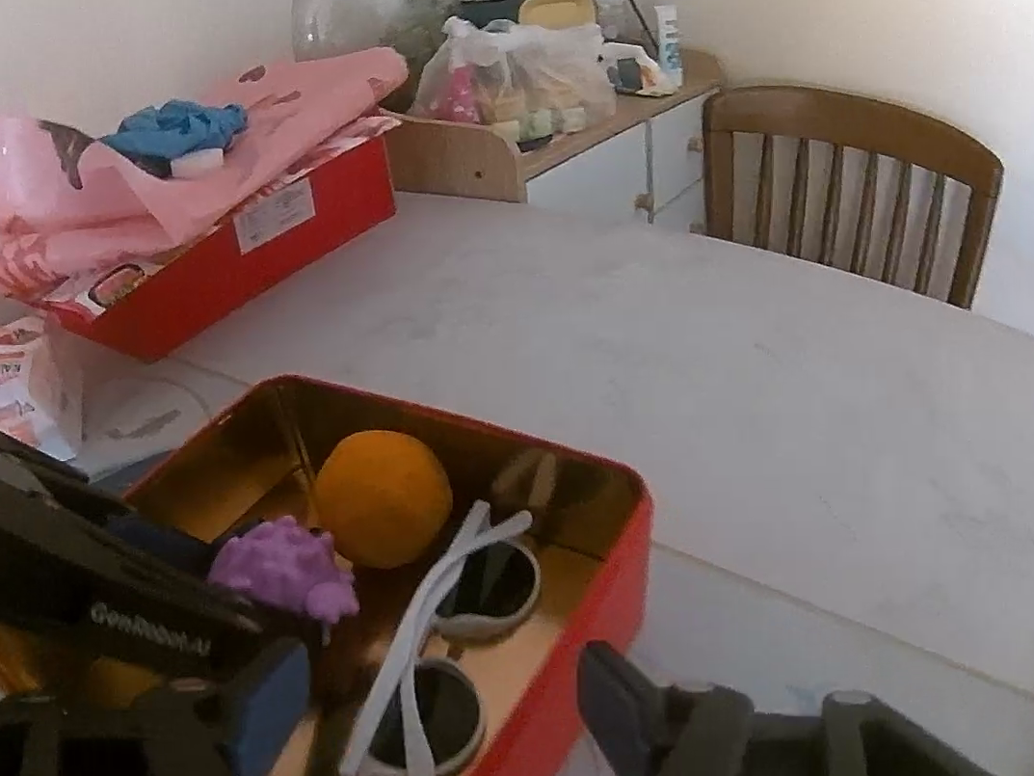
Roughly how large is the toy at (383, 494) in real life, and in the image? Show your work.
True span ~ 5.2 cm
Edge pixels: (340, 551), (423, 444)
Span in the image = sqrt((423 - 340)**2 + (551 - 444)**2) = 135 px
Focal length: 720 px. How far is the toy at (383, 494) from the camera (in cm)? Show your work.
Distance from the camera = focal length * true span / span in the image = 720 * 5.2 / 135 = 27.7 cm
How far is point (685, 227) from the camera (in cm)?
95.3
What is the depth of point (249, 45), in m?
0.682
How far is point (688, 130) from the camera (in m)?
0.861
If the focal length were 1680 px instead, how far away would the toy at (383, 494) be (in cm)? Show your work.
Distance from the camera = focal length * true span / span in the image = 1680 * 5.2 / 135 = 64.7 cm
